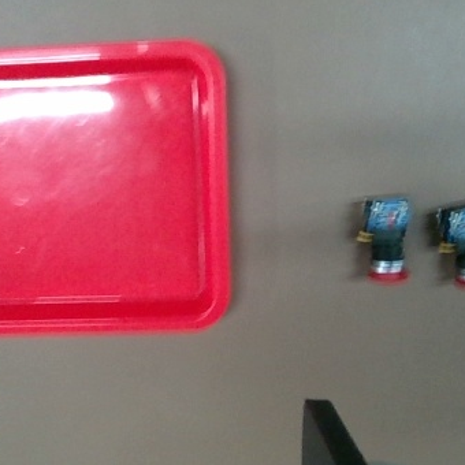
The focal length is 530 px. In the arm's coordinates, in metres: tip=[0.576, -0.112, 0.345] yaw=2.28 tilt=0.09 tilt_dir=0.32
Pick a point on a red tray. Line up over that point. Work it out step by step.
Red tray: at (47, 190)
Spot straight below the gripper: (182, 233)
Error right in the image: about -0.129 m
Error up in the image: about 0.043 m
Image right, in the arm's axes = (cos(yaw), sin(yaw)) = (cos(2.28), sin(2.28)) = (-0.651, 0.759)
Image up, in the arm's axes = (-sin(yaw), cos(yaw)) = (-0.759, -0.651)
Move = error right * image right + error up * image up = -0.129 * (-0.651, 0.759) + 0.043 * (-0.759, -0.651) = (0.051, -0.126) m
New position = tip + move = (0.576, -0.112) + (0.051, -0.126) = (0.627, -0.238) m
Distance to move = sqrt(0.051^2 + (-0.126)^2) = 0.136 m
Lined up already (within 0.02 m)? 0.136 >= 0.02, so no
